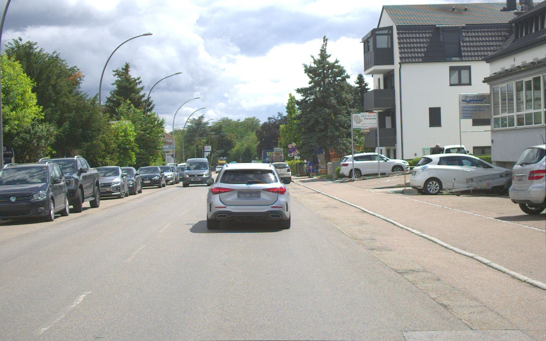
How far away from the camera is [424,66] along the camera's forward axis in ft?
221

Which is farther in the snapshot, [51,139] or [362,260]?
[51,139]

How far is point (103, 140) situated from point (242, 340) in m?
53.6

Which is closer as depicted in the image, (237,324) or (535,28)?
(237,324)

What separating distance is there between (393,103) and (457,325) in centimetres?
6184

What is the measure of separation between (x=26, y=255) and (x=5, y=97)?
25690 millimetres

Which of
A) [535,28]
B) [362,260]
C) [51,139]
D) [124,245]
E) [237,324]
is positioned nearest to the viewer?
[237,324]

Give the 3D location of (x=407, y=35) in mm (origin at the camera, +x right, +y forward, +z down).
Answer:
(9517, 67911, -9104)

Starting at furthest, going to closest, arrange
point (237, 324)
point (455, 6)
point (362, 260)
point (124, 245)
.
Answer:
point (455, 6), point (124, 245), point (362, 260), point (237, 324)

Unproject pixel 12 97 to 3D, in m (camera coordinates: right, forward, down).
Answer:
(-10.83, 40.71, -2.90)

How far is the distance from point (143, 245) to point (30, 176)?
12312mm

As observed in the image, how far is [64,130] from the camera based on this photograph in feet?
142

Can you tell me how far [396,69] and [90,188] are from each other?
44308mm

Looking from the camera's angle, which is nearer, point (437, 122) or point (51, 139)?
point (51, 139)

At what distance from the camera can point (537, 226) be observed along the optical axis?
18.6 m

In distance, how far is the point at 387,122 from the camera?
72.5m

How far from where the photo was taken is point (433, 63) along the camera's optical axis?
67316 millimetres

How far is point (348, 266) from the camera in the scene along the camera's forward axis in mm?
13592

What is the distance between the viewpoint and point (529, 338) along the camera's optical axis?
8.22m

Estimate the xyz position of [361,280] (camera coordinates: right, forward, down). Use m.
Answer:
(1.12, 12.05, 1.40)

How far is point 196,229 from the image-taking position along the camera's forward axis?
21198 mm

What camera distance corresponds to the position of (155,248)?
1650 cm

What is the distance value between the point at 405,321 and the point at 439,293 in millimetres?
2224
